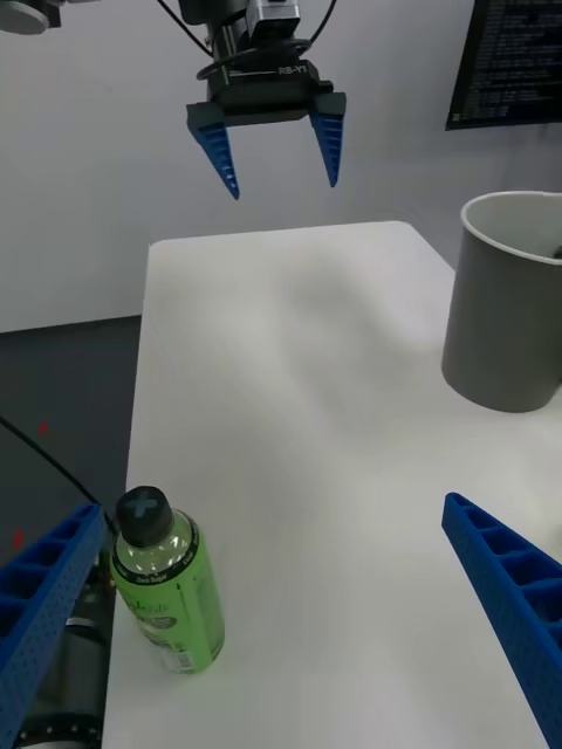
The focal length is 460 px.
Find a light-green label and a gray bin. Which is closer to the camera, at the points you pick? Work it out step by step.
Light-green label: pixel (170, 591), depth: about 28.3 cm
Gray bin: pixel (504, 304), depth: about 51.2 cm
Comparison: 28.3 < 51.2
Closer to the camera: light-green label
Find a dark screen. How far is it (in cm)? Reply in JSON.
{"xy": [516, 57], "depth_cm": 135.9}
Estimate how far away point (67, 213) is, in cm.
168.9
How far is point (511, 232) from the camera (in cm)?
62.0
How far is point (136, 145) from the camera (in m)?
1.603
